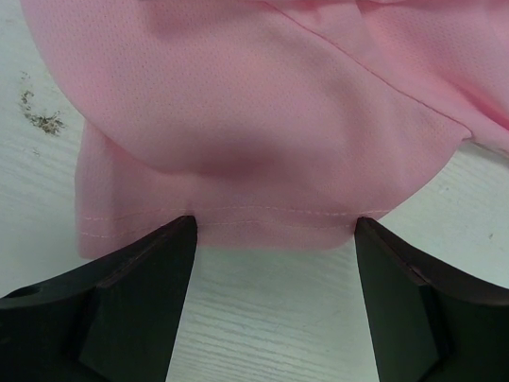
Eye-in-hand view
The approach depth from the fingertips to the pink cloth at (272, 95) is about 1.0 in.
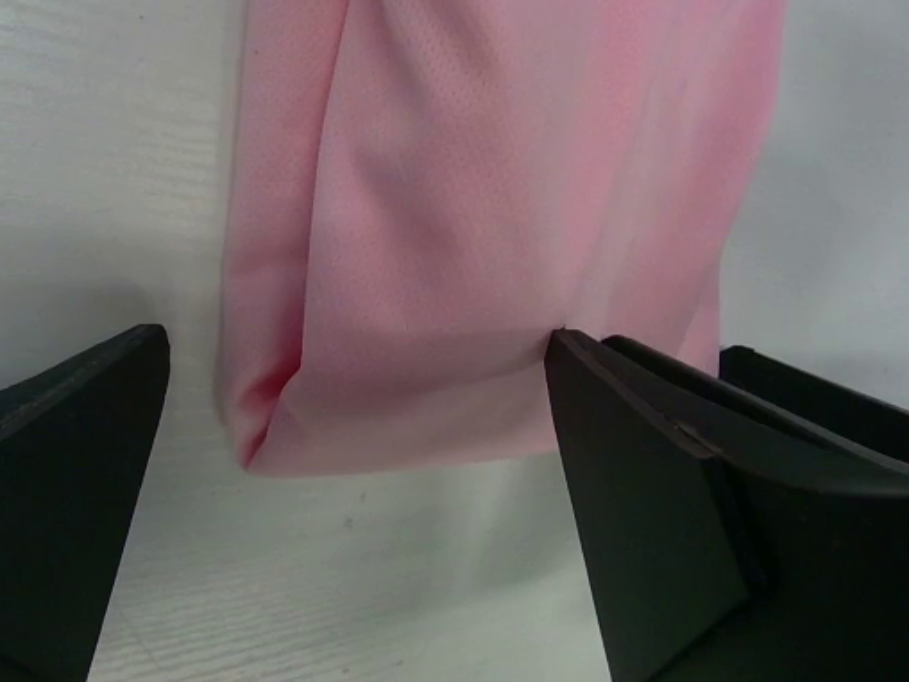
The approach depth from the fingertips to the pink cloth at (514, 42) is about 1.2 in.
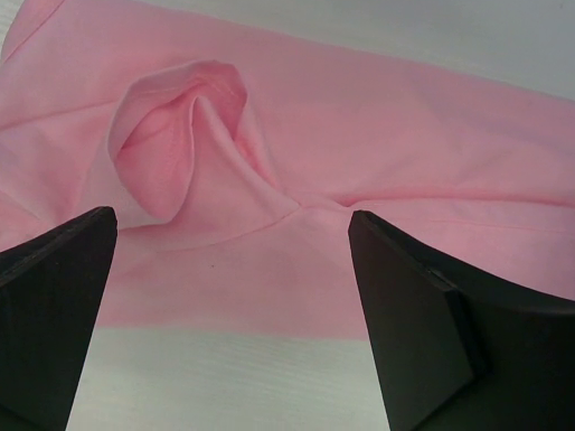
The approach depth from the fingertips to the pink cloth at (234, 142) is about 2.7 in.
